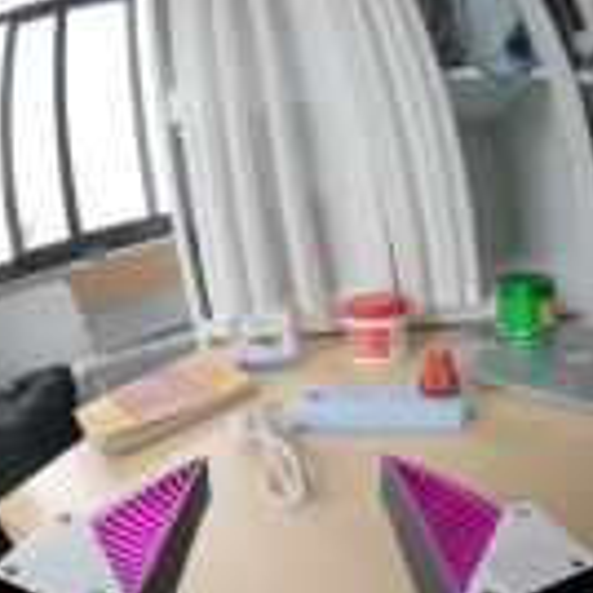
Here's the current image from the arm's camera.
Question: Where in the image can you see the red-orange charger?
Answer: (435, 378)

Question: Range to the spot at pixel (289, 126) (millimetres)? A rough figure will do. Leave out the unit.
Answer: 613

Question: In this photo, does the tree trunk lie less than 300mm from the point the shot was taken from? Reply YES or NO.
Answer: can't see any tree trunk

Question: For this photo, is the silver laptop near (568, 369) or the spot at pixel (267, 546) closer to the camera?
Answer: spot at pixel (267, 546)

Question: Determine whether the spot at pixel (581, 298) or the white power strip is closer to the camera.
Answer: white power strip

Question: what depth is the red-lidded jar at
Measure in millimetres. A rough figure will do. Leave out the unit.
Answer: 539

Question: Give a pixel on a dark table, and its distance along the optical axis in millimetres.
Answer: can't see any dark table

